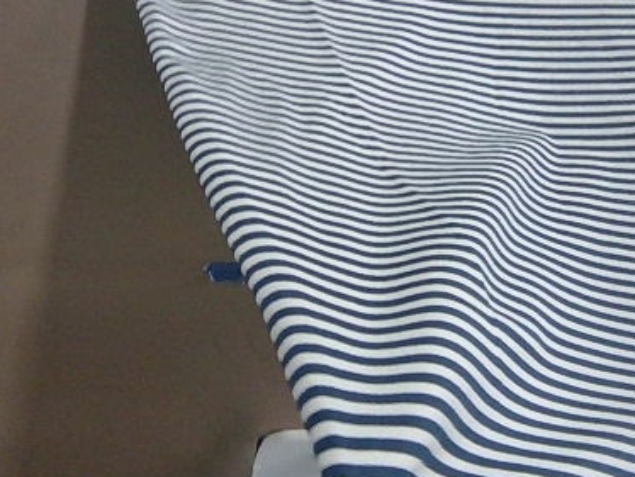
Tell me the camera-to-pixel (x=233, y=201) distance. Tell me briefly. Looks like 11.0 in.
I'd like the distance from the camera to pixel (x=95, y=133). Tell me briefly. About 14.6 in.
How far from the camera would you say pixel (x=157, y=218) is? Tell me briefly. 15.0 in, roughly.
